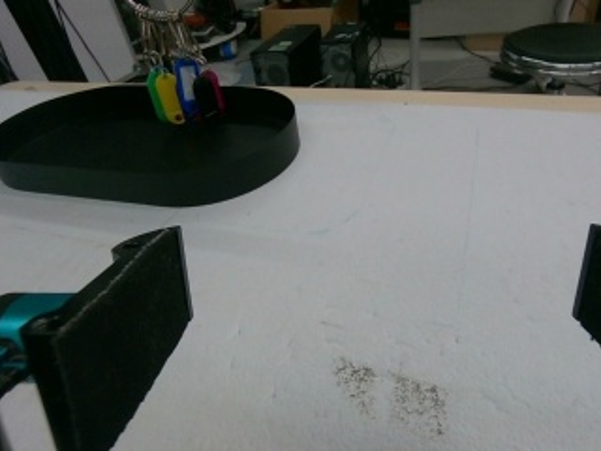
Q: Now determine: the spot at 239,414 or the spot at 449,158, which is farther from the camera?
A: The spot at 449,158
Q: Say whether the spot at 511,399 sits closer to the lens than the spot at 181,173 does. Answer yes or no.
A: Yes
Q: Is the tray at 173,185 at a shallower depth than the spot at 446,228? Answer yes or no.
A: No
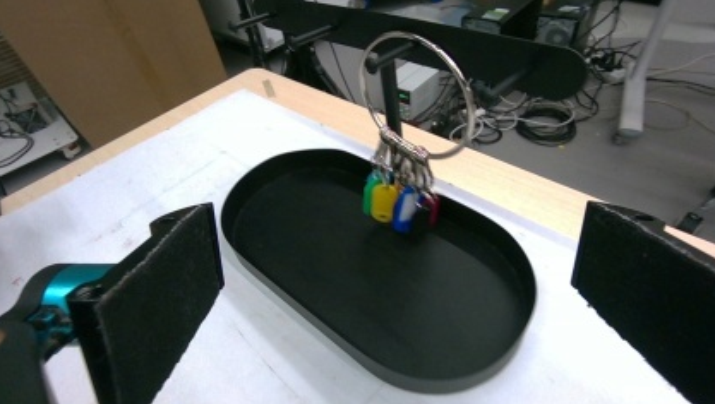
Q: Now determine: the black oval tray at 336,338 or the black rack at 472,43, which is farther from the camera?
A: The black oval tray
Q: Say whether the spot at 321,338 sits closer to the lens than the spot at 227,242 does. Answer yes or no.
A: Yes
Q: Is the spot at 513,153 at a shallower depth than the spot at 422,379? Answer yes or no.
A: No
